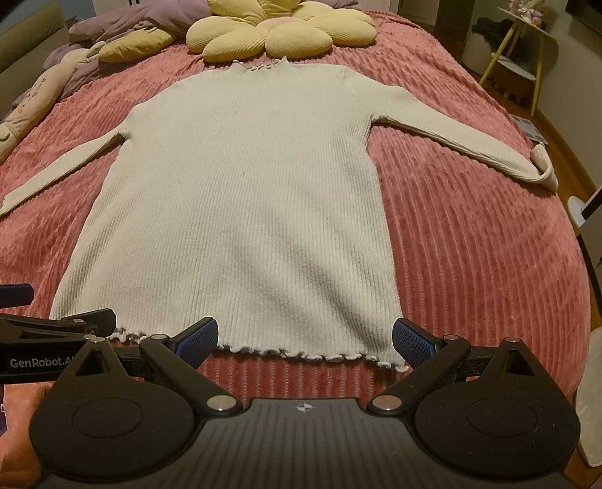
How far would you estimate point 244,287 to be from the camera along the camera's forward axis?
0.841 feet

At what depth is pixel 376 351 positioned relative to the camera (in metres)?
0.22

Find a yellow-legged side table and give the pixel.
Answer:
[519, 64]

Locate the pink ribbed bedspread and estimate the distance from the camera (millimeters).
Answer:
[482,255], 259 millimeters

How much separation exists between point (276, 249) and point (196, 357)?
167mm

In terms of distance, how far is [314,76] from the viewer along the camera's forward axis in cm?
44.9

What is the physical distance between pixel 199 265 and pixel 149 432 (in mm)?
239

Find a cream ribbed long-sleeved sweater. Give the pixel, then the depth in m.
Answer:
(248, 195), 0.302 m

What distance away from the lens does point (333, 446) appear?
0.145 ft

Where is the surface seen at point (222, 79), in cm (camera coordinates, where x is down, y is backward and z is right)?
(-34.9, -46.4, -16.3)

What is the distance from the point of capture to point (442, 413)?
49 mm

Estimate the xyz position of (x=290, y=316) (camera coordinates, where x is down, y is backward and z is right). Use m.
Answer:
(0.054, -0.240, -0.012)

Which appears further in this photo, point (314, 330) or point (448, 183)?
point (448, 183)

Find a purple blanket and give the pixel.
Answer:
(123, 23)

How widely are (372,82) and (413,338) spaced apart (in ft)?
1.57

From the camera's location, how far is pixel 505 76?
135.4 cm

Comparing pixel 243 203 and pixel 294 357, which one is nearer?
pixel 294 357

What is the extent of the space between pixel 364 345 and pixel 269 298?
0.306ft

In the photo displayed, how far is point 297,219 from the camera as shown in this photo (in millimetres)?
281

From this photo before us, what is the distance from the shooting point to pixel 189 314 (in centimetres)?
24.5

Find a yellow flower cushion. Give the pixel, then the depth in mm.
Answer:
[278, 34], 504 mm

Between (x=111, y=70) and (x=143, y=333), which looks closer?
(x=143, y=333)
